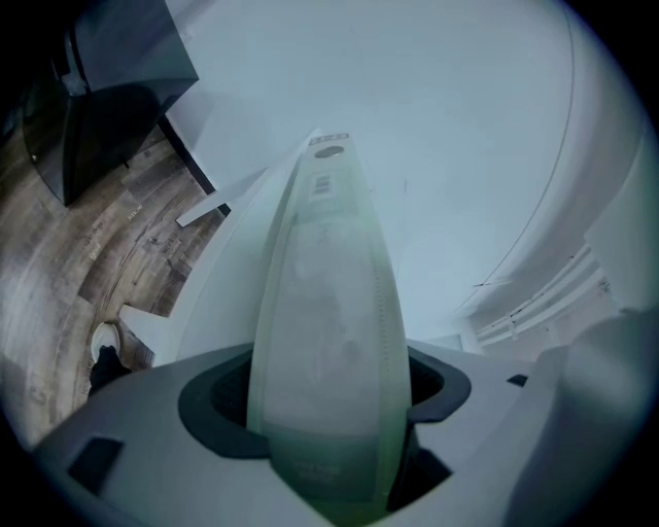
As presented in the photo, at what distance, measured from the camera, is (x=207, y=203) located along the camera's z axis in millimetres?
503

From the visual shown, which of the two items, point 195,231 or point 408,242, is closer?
point 195,231

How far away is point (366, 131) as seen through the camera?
50.5 centimetres

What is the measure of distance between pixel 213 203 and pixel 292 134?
16.98 inches

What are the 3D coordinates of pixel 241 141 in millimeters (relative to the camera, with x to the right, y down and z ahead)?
(-404, -573, 551)

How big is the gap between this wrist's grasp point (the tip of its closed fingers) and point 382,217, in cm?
83.4

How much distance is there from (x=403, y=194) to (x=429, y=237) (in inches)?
14.81

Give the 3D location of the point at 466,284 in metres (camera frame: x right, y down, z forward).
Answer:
(1.396, 0.199, 1.266)

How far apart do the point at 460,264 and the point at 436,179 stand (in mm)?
817

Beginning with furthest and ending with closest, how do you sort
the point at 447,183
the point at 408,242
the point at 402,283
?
the point at 402,283 > the point at 408,242 > the point at 447,183

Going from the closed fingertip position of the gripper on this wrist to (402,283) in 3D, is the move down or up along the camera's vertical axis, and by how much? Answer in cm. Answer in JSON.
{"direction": "down", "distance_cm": 11.3}

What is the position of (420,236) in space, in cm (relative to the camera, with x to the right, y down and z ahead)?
(57.8, -18.2, 89.0)

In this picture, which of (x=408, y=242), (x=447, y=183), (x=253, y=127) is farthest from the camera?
(x=408, y=242)

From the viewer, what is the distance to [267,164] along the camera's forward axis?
64.3cm

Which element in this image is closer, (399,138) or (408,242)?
(399,138)

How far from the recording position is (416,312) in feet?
5.91

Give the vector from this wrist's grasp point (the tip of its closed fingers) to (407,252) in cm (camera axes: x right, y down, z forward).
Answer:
(53.6, -13.9, 90.3)

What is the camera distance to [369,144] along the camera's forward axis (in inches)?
21.52

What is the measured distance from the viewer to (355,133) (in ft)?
1.69

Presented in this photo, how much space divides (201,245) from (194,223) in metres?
0.13

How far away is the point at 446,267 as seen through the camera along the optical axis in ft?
3.58

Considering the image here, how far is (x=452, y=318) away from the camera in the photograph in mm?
2004

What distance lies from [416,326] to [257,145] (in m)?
2.86

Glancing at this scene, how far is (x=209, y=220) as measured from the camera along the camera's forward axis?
79.9cm

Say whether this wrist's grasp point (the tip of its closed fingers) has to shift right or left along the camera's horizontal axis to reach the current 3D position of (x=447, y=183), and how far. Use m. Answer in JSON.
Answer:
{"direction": "right", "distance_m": 0.584}

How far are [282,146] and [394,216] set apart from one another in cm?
66.9

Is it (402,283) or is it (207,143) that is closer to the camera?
(207,143)
